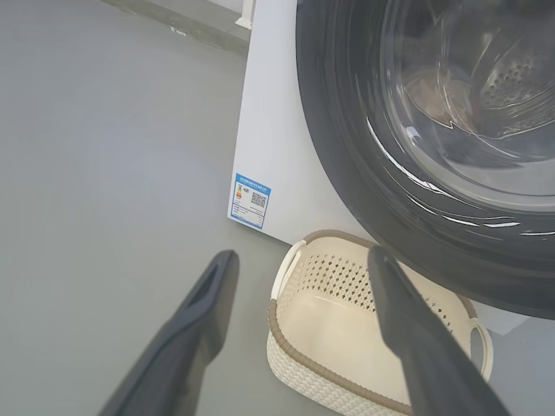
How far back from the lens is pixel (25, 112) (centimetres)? 71.3 centimetres
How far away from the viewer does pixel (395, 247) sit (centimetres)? 39.4 centimetres
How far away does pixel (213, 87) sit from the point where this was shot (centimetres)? 87.5 centimetres
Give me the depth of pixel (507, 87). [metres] 0.346 metres
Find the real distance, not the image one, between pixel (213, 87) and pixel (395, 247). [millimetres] 685 millimetres
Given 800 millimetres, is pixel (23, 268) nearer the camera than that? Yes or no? yes
